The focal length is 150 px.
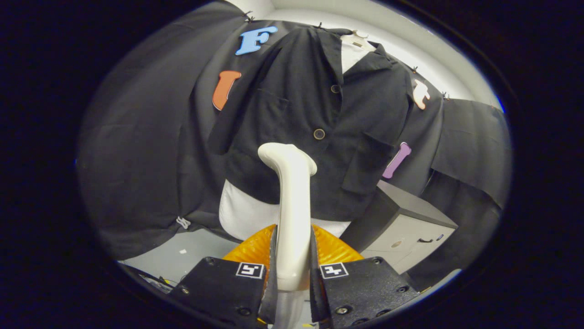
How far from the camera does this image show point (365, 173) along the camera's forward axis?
0.318 m

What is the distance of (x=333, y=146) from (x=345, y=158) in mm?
40

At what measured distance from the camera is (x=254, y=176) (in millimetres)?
318

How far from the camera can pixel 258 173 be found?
1.037ft

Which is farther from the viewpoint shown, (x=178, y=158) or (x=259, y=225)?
(x=178, y=158)

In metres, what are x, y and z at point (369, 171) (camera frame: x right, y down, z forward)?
(0.172, 0.002, 0.317)

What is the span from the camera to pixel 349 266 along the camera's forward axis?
6.4cm

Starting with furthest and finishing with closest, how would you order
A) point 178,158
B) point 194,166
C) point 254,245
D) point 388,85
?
1. point 194,166
2. point 178,158
3. point 388,85
4. point 254,245

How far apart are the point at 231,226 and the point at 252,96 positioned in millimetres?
400

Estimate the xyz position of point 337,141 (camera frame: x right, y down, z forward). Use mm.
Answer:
(87, -69, 300)

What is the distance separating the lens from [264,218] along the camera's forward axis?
35.5cm

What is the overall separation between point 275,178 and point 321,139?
0.135 metres

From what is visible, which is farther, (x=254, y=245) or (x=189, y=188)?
(x=189, y=188)

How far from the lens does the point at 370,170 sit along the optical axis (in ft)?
1.039

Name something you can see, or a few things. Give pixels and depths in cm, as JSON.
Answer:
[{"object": "dark button-front jacket", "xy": [296, 114], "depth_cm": 28.8}, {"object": "white dress form", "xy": [241, 212], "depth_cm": 35.5}, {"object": "orange ribbed dome", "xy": [336, 252], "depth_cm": 9.0}, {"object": "grey cabinet", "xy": [410, 228], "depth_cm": 28.1}, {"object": "garment steamer", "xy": [292, 214], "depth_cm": 12.5}]

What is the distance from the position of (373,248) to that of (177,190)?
1153 mm

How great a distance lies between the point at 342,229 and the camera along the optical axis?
360mm

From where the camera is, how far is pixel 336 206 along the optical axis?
336mm
